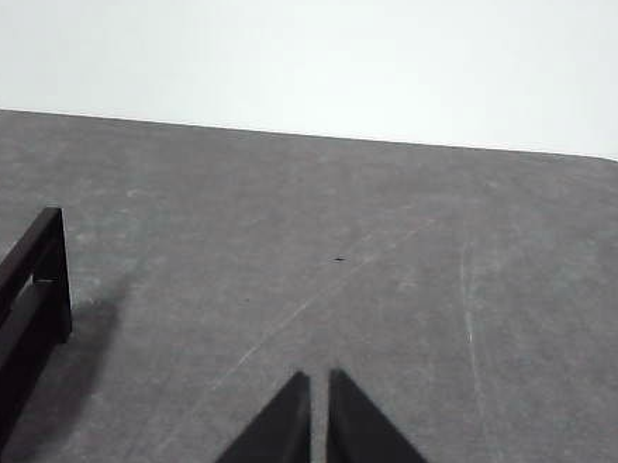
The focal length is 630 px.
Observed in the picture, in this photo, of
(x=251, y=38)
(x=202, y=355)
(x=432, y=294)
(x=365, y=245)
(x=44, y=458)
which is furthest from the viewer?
(x=251, y=38)

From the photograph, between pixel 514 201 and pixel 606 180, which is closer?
pixel 514 201

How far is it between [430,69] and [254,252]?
1.147 ft

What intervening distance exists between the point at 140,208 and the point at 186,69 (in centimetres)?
23.9

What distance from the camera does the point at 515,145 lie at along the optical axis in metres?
0.744

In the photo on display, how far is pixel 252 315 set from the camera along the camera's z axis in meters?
0.398

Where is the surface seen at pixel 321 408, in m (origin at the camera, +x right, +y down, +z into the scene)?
(0.007, 0.092, 0.327)

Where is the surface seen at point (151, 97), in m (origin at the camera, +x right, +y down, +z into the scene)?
(-0.175, -0.149, 0.710)

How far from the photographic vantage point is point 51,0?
0.664 meters

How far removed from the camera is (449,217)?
1.860 ft

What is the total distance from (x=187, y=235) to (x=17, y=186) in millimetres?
163

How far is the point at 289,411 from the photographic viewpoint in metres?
0.102

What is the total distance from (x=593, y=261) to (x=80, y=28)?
0.552m

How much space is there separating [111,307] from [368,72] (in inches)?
16.80

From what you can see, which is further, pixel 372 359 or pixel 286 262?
pixel 286 262

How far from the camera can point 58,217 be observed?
33.4cm

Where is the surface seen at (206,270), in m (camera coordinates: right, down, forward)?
(-0.072, 0.028, 0.443)

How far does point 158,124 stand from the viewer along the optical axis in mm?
720

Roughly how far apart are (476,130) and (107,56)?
1.373 feet

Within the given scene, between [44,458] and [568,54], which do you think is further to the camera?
[568,54]

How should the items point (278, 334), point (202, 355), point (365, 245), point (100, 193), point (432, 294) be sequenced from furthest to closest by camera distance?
point (100, 193) → point (365, 245) → point (432, 294) → point (278, 334) → point (202, 355)

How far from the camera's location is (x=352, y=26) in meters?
0.682

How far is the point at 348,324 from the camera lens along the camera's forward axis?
0.400 metres
